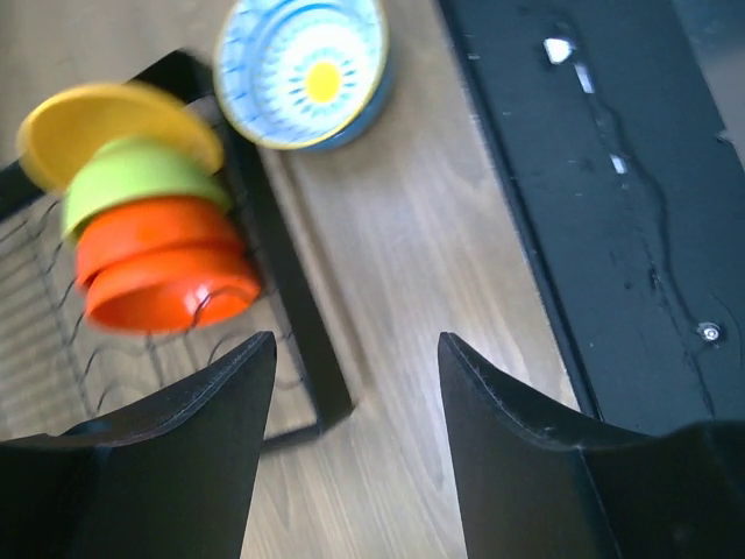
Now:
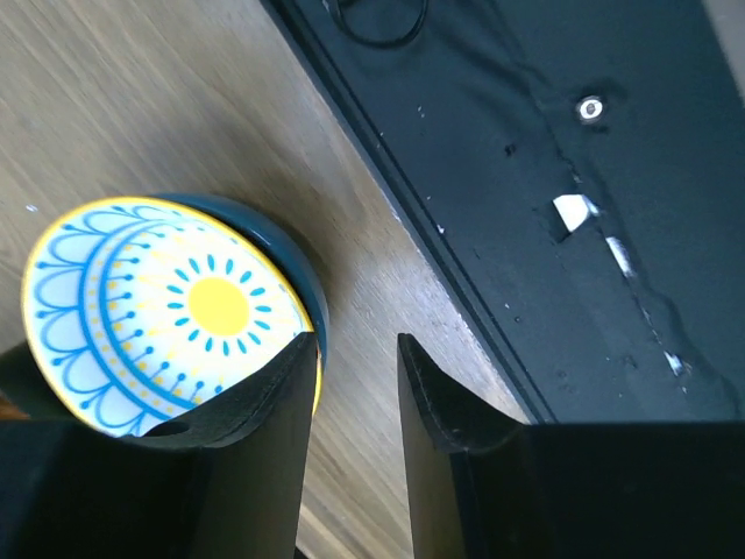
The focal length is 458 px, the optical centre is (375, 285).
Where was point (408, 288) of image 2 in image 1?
[443, 95]
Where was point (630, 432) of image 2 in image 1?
on the gripper
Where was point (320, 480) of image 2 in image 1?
[344, 251]
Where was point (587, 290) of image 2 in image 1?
[560, 104]
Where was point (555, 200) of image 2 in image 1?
[545, 41]
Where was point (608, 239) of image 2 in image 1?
[576, 67]
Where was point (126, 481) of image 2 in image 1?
on the gripper
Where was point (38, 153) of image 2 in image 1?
out of view
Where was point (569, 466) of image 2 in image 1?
on the gripper
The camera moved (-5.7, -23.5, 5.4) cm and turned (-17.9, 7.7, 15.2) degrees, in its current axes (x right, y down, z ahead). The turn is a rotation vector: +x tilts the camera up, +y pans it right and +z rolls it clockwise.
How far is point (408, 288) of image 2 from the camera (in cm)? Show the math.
In image 1: (443, 95)
Lens distortion: small
Without the rotation = (443, 95) rotated by (17.9, -7.7, -15.2) degrees = (304, -108)
Shift in y = -108 - 288 = -396 px
Pixels from centre = -108 - 285 = -393 px
Depth = (focal length * move down - pixels from centre * move ahead) / shift = (458 * (-23.5) - (-393) * 5.4) / (-396) = (-10763 - (-2122.2)) / (-396) = -8640.8 / (-396) = 21.8 cm
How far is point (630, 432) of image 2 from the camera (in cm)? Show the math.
In image 1: it moves with the camera, so can't triangulate
Depth by eye: about 3.3 cm
